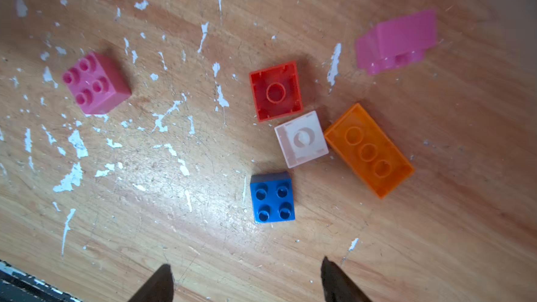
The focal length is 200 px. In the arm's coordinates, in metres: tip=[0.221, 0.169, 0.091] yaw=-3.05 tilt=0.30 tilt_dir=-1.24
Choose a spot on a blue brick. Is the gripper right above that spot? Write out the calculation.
Blue brick: pixel (272, 197)
Where the gripper would land: (255, 213)
Gap right in the picture ≈ 0.013 m
Gap up in the picture ≈ 0.011 m
Picture right, in the arm's axes = (cos(yaw), sin(yaw)) = (cos(-3.05), sin(-3.05)) = (-0.996, -0.091)
Picture up, in the arm's axes = (-sin(yaw), cos(yaw)) = (0.091, -0.996)
Move = gap right × picture right + gap up × picture up = 0.013 × (-0.996, -0.091) + 0.011 × (0.091, -0.996) = (-0.012, -0.012) m
Goal = tip + move = (0.221, 0.169) + (-0.012, -0.012) = (0.209, 0.157) m
Length of the move = √((-0.012)² + (-0.012)²) = 0.017 m
Lined up (within 0.02 m)? 0.017 < 0.02, so yes
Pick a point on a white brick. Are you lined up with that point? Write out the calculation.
White brick: pixel (301, 139)
Where the gripper would land: (255, 213)
Gap right in the picture ≈ 0.033 m
Gap up in the picture ≈ 0.053 m
Picture right, in the arm's axes = (cos(yaw), sin(yaw)) = (cos(-3.05), sin(-3.05)) = (-0.996, -0.091)
Picture up, in the arm's axes = (-sin(yaw), cos(yaw)) = (0.091, -0.996)
Move = gap right × picture right + gap up × picture up = 0.033 × (-0.996, -0.091) + 0.053 × (0.091, -0.996) = (-0.028, -0.056) m
Goal = tip + move = (0.221, 0.169) + (-0.028, -0.056) = (0.193, 0.113) m
Length of the move = √((-0.028)² + (-0.056)²) = 0.063 m
Lined up (within 0.02 m)? 0.063 ≥ 0.02, so no
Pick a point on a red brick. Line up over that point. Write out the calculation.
Red brick: pixel (276, 90)
Where the gripper would land: (255, 213)
Gap right in the picture ≈ 0.013 m
Gap up in the picture ≈ 0.085 m
Picture right, in the arm's axes = (cos(yaw), sin(yaw)) = (cos(-3.05), sin(-3.05)) = (-0.996, -0.091)
Picture up, in the arm's axes = (-sin(yaw), cos(yaw)) = (0.091, -0.996)
Move = gap right × picture right + gap up × picture up = 0.013 × (-0.996, -0.091) + 0.085 × (0.091, -0.996) = (-0.005, -0.086) m
Goal = tip + move = (0.221, 0.169) + (-0.005, -0.086) = (0.216, 0.083) m
Length of the move = √((-0.005)² + (-0.086)²) = 0.086 m
Lined up before the move (within 0.02 m)? 0.086 ≥ 0.02, so no
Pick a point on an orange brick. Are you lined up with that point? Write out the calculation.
Orange brick: pixel (368, 149)
Where the gripper would land: (255, 213)
Gap right in the picture ≈ 0.084 m
Gap up in the picture ≈ 0.047 m
Picture right, in the arm's axes = (cos(yaw), sin(yaw)) = (cos(-3.05), sin(-3.05)) = (-0.996, -0.091)
Picture up, in the arm's axes = (-sin(yaw), cos(yaw)) = (0.091, -0.996)
Move = gap right × picture right + gap up × picture up = 0.084 × (-0.996, -0.091) + 0.047 × (0.091, -0.996) = (-0.079, -0.054) m
Goal = tip + move = (0.221, 0.169) + (-0.079, -0.054) = (0.142, 0.115) m
Length of the move = √((-0.079)² + (-0.054)²) = 0.096 m
Lined up (within 0.02 m)? 0.096 ≥ 0.02, so no
